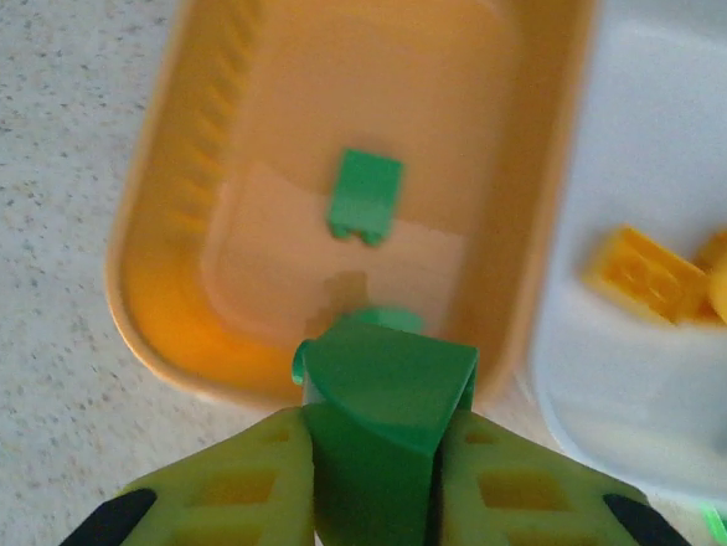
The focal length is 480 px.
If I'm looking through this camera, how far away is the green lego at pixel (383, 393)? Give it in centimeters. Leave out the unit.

8.4

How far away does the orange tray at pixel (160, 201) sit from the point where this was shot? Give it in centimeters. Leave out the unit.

20.5

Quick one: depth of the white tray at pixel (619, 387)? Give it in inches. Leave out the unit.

9.9

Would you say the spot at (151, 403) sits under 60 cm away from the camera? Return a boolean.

True

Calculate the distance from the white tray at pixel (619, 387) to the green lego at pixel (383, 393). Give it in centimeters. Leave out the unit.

21.7

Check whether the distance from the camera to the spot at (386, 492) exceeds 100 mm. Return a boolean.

False

